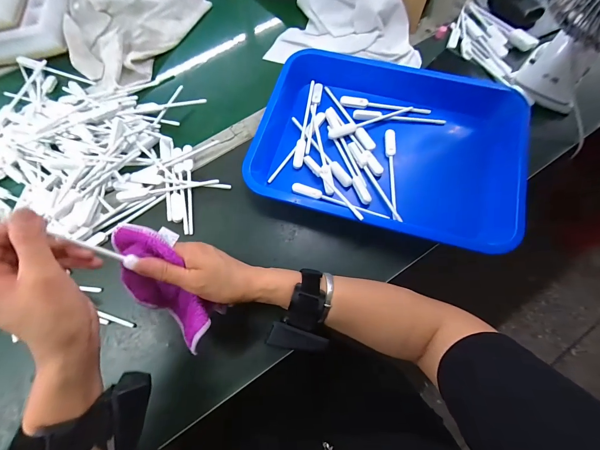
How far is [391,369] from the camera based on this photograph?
0.422 meters

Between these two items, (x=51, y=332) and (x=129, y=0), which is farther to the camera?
(x=129, y=0)

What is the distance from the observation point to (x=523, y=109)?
0.406 metres

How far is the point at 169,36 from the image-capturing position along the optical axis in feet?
1.755

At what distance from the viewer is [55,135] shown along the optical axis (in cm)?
43.4

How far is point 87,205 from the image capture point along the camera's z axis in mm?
396

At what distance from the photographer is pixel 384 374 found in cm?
42.7

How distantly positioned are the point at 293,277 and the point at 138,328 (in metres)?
0.219

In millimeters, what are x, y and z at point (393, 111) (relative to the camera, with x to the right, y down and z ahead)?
(146, -177, 447)

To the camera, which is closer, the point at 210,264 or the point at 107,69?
the point at 210,264

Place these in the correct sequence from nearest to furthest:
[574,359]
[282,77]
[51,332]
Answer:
[51,332], [282,77], [574,359]

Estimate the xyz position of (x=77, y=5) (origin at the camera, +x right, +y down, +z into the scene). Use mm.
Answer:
(-418, -413, 536)

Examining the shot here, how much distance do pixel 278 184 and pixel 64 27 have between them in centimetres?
48.5

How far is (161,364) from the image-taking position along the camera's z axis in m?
0.356

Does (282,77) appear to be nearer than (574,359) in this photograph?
Yes

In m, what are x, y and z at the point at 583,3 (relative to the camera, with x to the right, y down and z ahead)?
(0.406, -0.317, 0.409)

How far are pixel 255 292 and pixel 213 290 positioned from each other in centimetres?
4.4

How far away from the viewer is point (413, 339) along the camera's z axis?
307 millimetres

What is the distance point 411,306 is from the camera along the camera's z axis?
1.065 ft

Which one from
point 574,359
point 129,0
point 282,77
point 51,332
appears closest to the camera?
point 51,332

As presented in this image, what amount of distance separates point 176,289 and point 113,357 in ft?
0.490

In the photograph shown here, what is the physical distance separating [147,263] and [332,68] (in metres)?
0.398

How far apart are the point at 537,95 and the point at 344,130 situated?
32.2 centimetres
